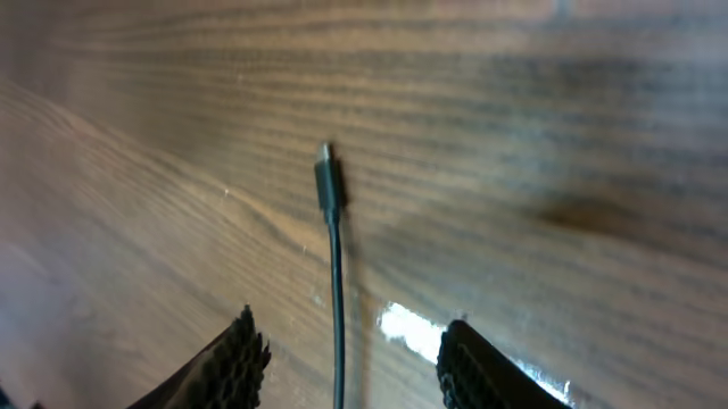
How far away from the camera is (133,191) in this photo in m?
0.238

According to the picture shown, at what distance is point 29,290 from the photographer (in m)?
0.369

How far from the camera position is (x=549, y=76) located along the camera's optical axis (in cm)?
11.2

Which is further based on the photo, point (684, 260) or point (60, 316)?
point (60, 316)

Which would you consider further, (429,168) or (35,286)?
(35,286)

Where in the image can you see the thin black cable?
(336, 285)

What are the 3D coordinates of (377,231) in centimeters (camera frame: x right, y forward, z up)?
(0.7, 15.2, -1.2)

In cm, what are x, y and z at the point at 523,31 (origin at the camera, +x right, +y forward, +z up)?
(5.0, 11.3, 5.3)

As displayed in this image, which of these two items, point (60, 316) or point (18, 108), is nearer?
point (18, 108)

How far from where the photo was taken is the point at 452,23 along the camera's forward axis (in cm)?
12.3

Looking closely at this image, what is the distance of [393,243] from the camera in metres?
0.149

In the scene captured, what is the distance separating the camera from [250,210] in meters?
0.187

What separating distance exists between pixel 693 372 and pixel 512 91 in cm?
9.9

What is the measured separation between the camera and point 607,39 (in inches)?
4.07

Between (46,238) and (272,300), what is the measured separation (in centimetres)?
26.8

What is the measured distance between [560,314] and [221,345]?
0.352ft

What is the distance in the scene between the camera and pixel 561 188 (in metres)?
0.116

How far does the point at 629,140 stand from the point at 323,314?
0.138 meters
